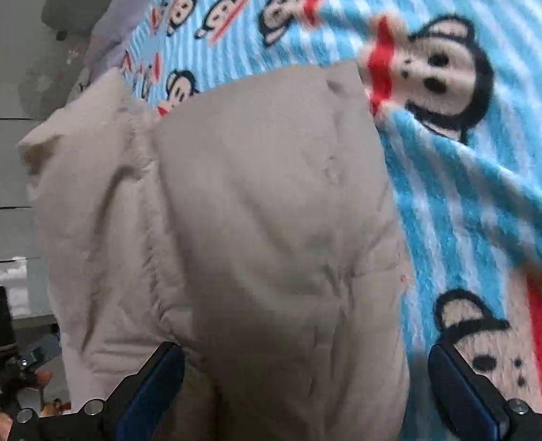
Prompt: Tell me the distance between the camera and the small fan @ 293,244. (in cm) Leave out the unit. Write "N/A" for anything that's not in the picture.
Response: N/A

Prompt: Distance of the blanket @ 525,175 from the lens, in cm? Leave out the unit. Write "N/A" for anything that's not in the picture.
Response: 7.8

